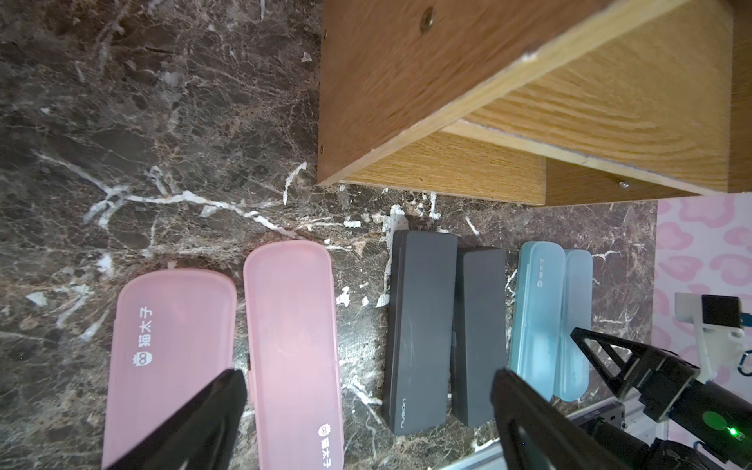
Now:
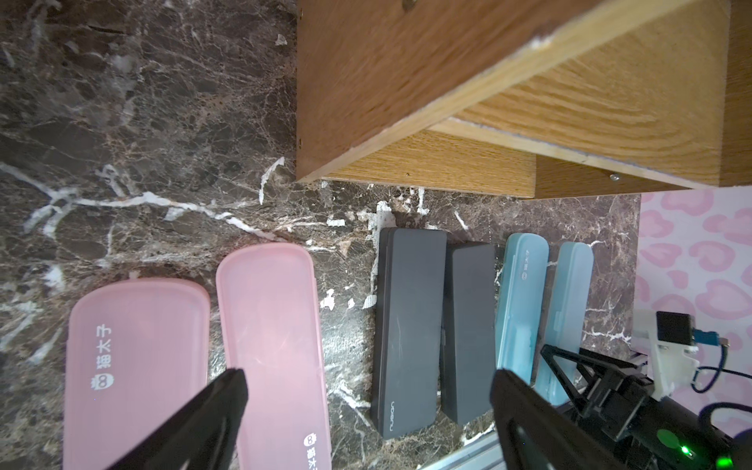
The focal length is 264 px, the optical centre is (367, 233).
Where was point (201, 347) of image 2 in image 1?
[228, 334]
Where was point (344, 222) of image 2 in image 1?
[360, 224]
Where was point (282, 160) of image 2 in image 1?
[305, 165]
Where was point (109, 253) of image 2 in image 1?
[151, 244]
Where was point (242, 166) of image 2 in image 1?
[269, 170]
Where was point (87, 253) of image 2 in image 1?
[133, 244]
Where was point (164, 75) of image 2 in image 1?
[205, 89]
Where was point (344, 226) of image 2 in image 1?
[360, 228]
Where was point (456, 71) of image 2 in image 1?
[464, 80]
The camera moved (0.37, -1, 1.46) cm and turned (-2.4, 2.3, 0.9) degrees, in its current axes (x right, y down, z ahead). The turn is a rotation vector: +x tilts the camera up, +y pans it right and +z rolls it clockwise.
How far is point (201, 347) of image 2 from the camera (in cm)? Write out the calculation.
Same point in image 1: (228, 334)
Lens distortion: small
Corrected for the turn = (228, 334) rotated by (2.4, -2.3, -0.9) degrees = (218, 326)
Shift in y = 326 − 347 = -21 px
Pixels from centre = 326 − 233 = 93 px
Depth = (focal length × move down − pixels from centre × move ahead) ÷ shift = (264 × (-1) − 93 × 1.46) ÷ (-21) = (-264 − 135.78) ÷ (-21) = -399.78 ÷ (-21) = 19.0 cm
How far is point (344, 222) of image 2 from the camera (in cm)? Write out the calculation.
Same point in image 1: (360, 224)
Lens distortion: small
Corrected for the turn = (360, 224) rotated by (2.4, -2.3, -0.9) degrees = (349, 213)
Shift in y = 213 − 222 = -9 px, too small to triangulate
Depth ≈ 25.4 cm
